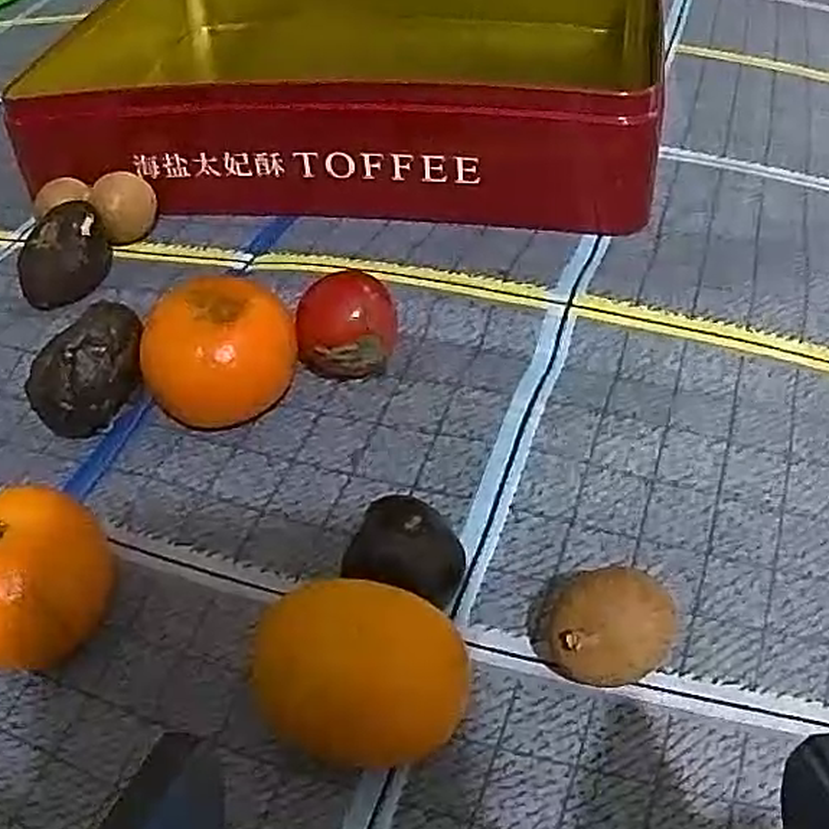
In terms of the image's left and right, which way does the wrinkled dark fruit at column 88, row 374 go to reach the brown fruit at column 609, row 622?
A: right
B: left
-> A
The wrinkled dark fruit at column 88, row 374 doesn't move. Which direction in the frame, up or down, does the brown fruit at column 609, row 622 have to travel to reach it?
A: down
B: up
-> B
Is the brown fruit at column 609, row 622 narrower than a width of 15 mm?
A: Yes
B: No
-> B
